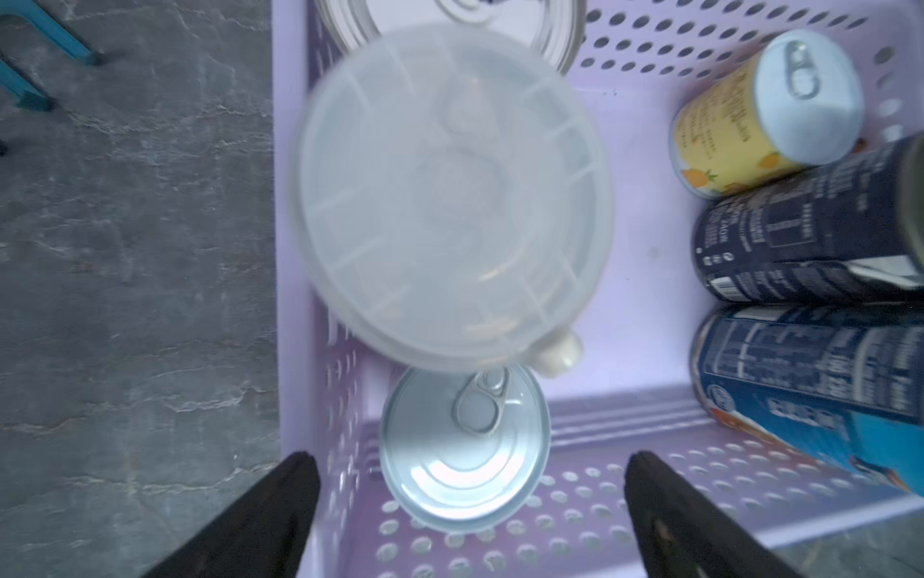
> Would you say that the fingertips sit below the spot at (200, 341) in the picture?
yes
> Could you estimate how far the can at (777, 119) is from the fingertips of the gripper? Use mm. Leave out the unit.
237
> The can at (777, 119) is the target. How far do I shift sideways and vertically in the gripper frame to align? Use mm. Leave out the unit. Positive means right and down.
(174, -84)
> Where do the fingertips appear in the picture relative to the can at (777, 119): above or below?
below
